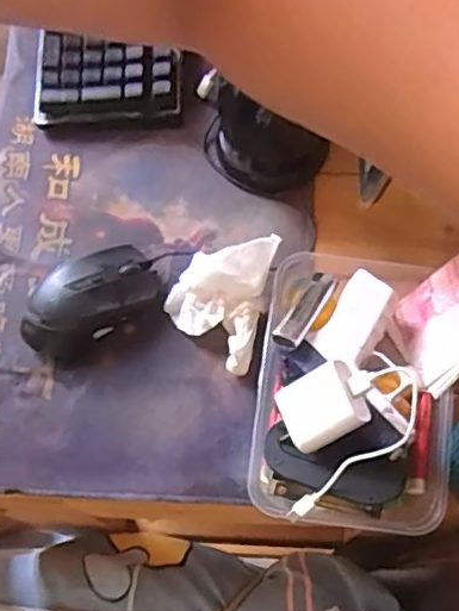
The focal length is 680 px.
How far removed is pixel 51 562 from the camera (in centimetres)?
69.0

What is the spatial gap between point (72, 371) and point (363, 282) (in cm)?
24.1

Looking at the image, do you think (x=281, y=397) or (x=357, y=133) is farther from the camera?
(x=281, y=397)

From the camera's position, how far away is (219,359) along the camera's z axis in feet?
1.825

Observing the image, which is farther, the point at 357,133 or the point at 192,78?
the point at 192,78

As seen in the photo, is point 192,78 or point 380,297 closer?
point 380,297

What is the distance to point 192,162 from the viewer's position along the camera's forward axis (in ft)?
2.074

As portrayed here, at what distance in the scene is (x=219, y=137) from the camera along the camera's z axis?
0.623m

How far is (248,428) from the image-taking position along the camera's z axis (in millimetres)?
533

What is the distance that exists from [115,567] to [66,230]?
1.103ft

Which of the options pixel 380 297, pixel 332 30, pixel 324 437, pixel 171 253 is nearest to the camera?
pixel 332 30

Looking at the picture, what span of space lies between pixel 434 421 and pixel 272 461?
5.04 inches

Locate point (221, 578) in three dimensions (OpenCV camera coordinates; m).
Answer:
(-0.009, 0.274, 0.648)

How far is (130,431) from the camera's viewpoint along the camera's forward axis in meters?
0.532

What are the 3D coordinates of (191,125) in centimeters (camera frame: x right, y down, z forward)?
(-3.3, -15.5, 64.8)

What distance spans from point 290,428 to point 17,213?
31.9cm

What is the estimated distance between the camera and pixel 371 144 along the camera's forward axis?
27.1cm

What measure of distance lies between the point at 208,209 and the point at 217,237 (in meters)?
0.029

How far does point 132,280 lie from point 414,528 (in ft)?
0.958

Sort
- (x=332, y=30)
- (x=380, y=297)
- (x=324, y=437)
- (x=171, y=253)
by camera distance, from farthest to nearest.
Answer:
(x=171, y=253), (x=380, y=297), (x=324, y=437), (x=332, y=30)

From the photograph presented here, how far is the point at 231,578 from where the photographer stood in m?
0.650

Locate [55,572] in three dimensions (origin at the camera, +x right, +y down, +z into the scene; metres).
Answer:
(-0.182, 0.277, 0.675)

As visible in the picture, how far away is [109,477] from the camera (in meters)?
0.514
